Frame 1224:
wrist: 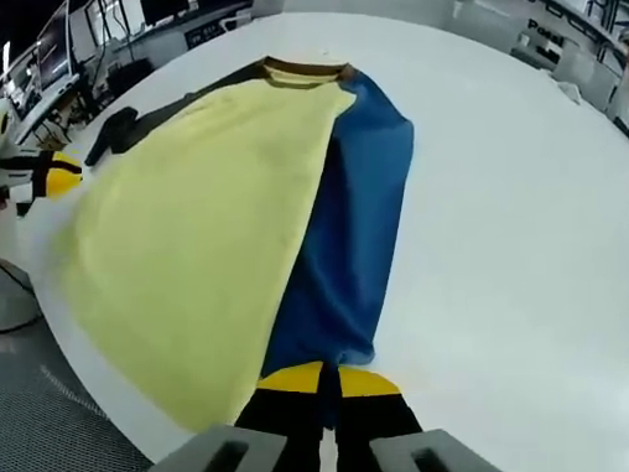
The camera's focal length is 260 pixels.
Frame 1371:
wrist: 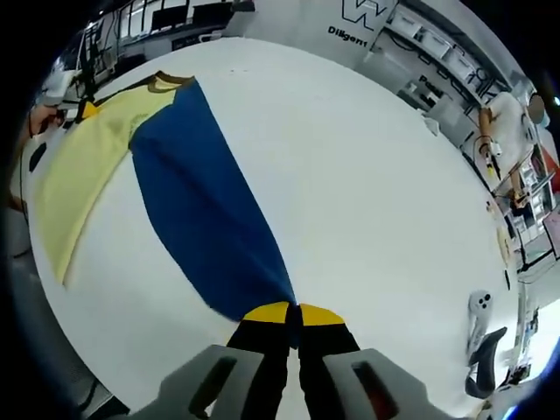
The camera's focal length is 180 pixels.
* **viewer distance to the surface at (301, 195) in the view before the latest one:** 19.0 centimetres
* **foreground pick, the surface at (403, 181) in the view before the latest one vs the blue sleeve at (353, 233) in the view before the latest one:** the blue sleeve at (353, 233) in the view before the latest one
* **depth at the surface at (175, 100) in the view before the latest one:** 35.8 centimetres
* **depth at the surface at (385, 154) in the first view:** 21.4 centimetres
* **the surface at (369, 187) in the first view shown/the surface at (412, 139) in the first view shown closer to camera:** the surface at (369, 187) in the first view shown
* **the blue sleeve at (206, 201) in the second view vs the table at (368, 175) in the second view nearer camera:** the blue sleeve
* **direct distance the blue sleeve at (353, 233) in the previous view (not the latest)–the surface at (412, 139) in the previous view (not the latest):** 13.5 centimetres
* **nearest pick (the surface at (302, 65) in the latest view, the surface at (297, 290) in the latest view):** the surface at (297, 290) in the latest view
